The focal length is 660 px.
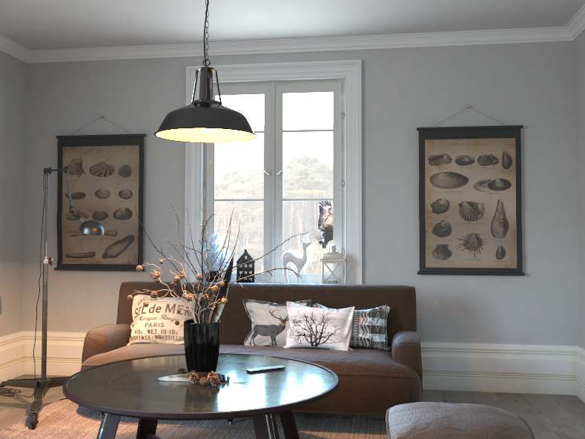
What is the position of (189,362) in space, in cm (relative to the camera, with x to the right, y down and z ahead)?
(-49, 68, 316)

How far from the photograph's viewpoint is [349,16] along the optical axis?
15.4 ft

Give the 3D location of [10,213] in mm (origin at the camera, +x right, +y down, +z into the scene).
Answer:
(-2323, -52, 5374)

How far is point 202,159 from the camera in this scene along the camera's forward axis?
537 cm

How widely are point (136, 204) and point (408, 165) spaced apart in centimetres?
222

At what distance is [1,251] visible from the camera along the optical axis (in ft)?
17.2

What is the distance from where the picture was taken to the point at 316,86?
5302 mm

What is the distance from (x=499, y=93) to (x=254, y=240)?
87.8 inches

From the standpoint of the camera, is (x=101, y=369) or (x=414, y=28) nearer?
(x=101, y=369)

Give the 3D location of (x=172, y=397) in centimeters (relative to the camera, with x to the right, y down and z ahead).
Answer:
(-51, 76, 281)

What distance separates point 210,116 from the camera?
3.01 meters

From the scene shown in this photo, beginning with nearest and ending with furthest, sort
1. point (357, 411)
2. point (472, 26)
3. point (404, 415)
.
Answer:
point (404, 415) < point (357, 411) < point (472, 26)

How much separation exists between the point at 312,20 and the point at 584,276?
270 centimetres

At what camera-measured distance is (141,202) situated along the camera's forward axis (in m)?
5.40

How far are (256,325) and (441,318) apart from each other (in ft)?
5.05

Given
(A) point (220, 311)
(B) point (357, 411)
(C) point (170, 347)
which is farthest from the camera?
(C) point (170, 347)

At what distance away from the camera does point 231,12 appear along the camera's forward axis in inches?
180

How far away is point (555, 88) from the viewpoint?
16.4 feet

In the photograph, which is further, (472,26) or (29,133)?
(29,133)

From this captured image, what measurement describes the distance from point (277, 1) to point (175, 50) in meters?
1.34

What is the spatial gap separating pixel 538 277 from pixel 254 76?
2.71m

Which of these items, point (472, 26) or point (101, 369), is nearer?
point (101, 369)

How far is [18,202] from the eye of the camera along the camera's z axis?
5485 millimetres
